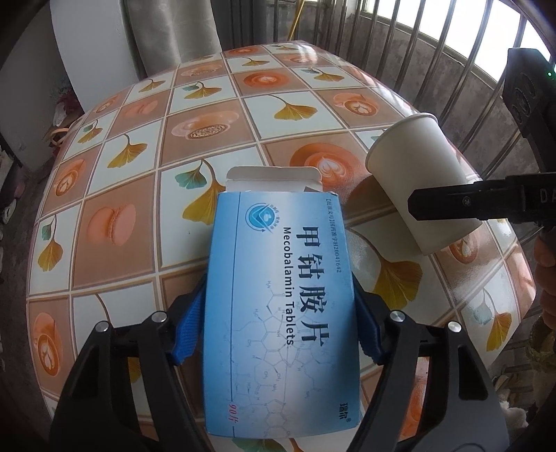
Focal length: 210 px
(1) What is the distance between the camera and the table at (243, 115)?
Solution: It's about 211 mm away.
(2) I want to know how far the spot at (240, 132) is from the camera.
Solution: It's about 195 mm away.
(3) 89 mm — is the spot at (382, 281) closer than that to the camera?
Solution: no
